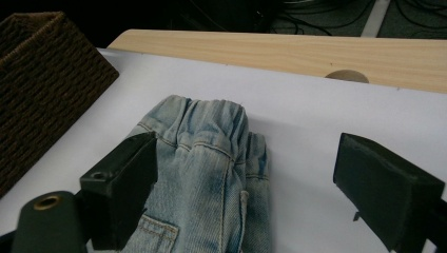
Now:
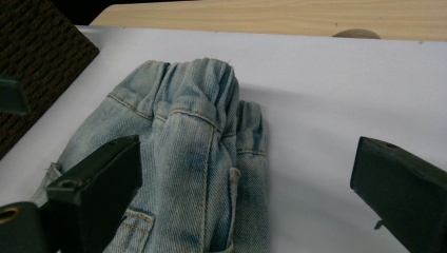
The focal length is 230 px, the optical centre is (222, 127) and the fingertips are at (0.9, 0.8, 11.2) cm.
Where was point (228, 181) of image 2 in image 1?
[239, 201]
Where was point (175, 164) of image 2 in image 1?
[200, 187]
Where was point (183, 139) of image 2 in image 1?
[206, 167]
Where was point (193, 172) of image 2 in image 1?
[213, 193]
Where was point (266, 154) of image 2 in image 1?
[269, 178]
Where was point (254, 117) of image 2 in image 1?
[260, 147]
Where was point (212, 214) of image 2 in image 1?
[227, 227]
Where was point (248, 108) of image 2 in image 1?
[255, 138]
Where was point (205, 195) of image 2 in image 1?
[222, 212]
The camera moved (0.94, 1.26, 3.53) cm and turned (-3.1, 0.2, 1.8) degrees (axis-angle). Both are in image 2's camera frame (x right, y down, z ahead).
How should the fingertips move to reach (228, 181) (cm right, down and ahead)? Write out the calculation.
In image 1: (239, 201)
Lens distortion: small
Corrected for the turn = (239, 201) rotated by (3.1, -0.2, -1.8) degrees = (240, 187)
Shift in x = 240 - 228 = 12 px
Pixels from centre = 240 - 222 = 18 px
Depth = (focal length * move right - pixels from centre * move ahead) / shift = (230 * 0.94 - 18 * 3.53) / 12 = (216.2 - 63.54) / 12 = 152.66 / 12 = 12.7 cm
Right of the camera = (x - centre x) * depth / focal length = (228 - 222) * 12.7 / 230 = 0.3 cm
Down from the camera = (y - centre y) * depth / focal length = (181 - 127) * 12.7 / 230 = 3.0 cm
From the fingertips = (right, down, depth) - fingertips = (0.3, 3.0, 12.7) - (0.9, 0.8, 11.2) = (-0.6, 2.2, 1.5) cm
Between the fingers? no
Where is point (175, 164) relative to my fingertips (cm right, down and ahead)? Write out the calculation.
In image 1: (200, 187)
Lens distortion: small
Corrected for the turn = (200, 187) rotated by (3.1, -0.2, -1.8) degrees = (201, 175)
Shift in x = 201 - 175 = 26 px
Pixels from centre = 201 - 222 = -21 px
Depth = (focal length * move right - pixels from centre * move ahead) / shift = (230 * 0.94 - (-21) * 3.53) / 26 = (216.2 - (-74.13)) / 26 = 290.33 / 26 = 11.2 cm
Right of the camera = (x - centre x) * depth / focal length = (175 - 222) * 11.2 / 230 = -2.3 cm
Down from the camera = (y - centre y) * depth / focal length = (164 - 127) * 11.2 / 230 = 1.8 cm
From the fingertips = (right, down, depth) - fingertips = (-2.3, 1.8, 11.2) - (0.9, 0.8, 11.2) = (-3.2, 1.0, 0.0) cm
Between the fingers? maybe
